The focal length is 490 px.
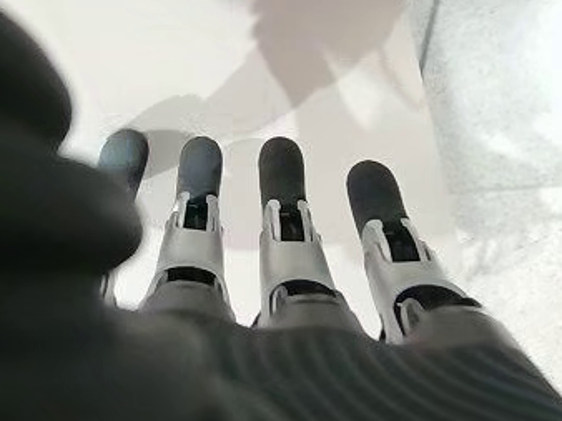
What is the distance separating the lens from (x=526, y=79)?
0.521 meters

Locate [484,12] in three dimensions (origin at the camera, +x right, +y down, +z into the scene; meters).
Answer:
(0.199, -0.197, 0.511)

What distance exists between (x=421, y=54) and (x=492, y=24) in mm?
68

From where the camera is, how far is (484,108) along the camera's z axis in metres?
0.539

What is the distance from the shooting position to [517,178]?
55.1 centimetres

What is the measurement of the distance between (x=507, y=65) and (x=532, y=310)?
254 mm

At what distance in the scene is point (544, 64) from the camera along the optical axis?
0.513m

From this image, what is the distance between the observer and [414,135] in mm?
429

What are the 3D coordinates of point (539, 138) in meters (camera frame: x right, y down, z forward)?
(0.250, -0.074, 0.535)

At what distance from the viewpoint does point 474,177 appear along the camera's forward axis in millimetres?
562

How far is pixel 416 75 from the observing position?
0.458 m

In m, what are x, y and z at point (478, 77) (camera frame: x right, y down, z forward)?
(0.196, -0.137, 0.531)

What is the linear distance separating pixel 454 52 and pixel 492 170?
128 mm

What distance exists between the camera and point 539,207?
1.821 feet

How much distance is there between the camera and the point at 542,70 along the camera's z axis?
51.5 centimetres
